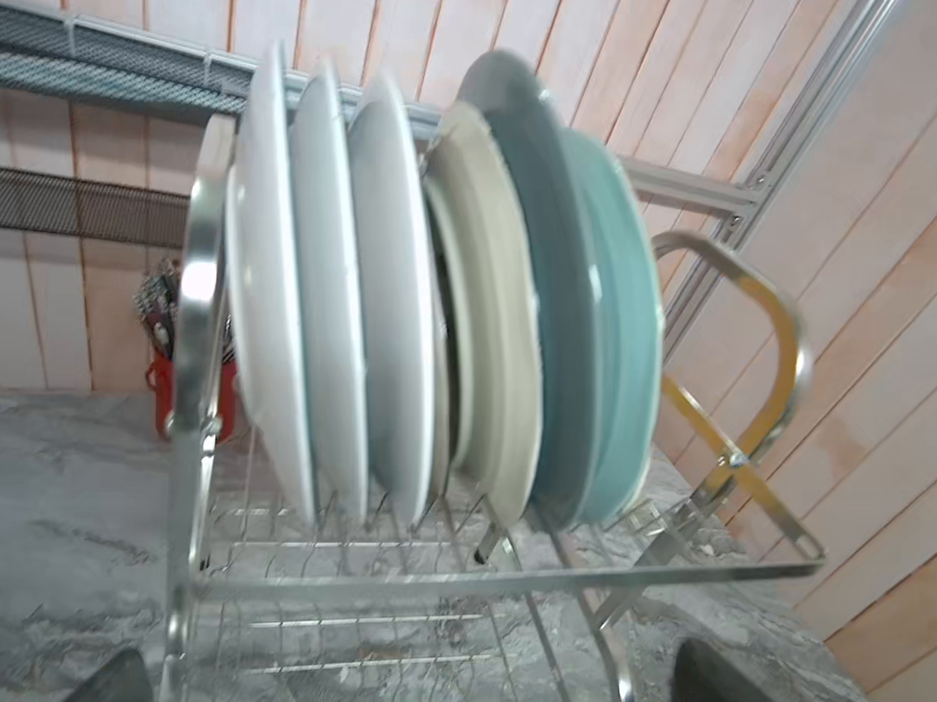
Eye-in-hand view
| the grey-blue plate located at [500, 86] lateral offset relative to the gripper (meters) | 0.040 right |
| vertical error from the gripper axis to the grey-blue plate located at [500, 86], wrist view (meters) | 0.089 up |
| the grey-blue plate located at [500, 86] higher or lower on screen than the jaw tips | higher |
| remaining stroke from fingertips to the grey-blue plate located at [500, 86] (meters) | 0.176 |
